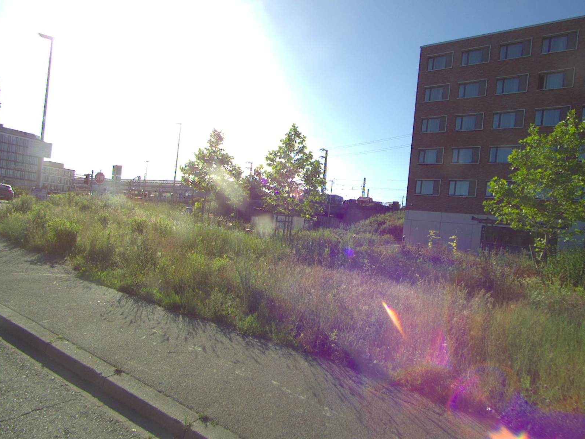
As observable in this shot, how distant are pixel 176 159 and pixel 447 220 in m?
25.9

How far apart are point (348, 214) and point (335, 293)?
51.8m

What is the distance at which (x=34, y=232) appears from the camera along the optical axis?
876 centimetres

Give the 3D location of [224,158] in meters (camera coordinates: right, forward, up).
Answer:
(-4.48, 24.19, 3.90)

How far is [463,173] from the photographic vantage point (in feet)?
110

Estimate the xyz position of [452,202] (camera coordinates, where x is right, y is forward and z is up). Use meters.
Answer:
(15.21, 33.84, 1.57)

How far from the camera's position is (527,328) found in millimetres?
4470

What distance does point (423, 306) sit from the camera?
5.10 meters

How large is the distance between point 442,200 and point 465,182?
258cm

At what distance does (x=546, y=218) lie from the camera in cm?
1026

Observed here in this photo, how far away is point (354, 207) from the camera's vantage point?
57.2 meters

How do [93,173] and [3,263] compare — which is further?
[93,173]

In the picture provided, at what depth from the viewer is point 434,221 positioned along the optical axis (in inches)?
1366

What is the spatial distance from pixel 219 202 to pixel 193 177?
51.0 meters

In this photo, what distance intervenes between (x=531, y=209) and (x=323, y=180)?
9.17 m

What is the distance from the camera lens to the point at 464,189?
3369 centimetres

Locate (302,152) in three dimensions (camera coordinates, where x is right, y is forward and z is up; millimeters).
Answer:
(456, 16690, 2993)

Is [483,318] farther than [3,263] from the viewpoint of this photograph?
No

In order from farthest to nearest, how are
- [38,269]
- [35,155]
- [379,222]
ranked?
[379,222], [35,155], [38,269]

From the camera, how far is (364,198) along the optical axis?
2420 inches

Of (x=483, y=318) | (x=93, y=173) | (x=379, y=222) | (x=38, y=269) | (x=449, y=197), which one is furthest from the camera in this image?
(x=379, y=222)

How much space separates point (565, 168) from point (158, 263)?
35.7 ft

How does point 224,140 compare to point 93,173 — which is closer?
point 224,140
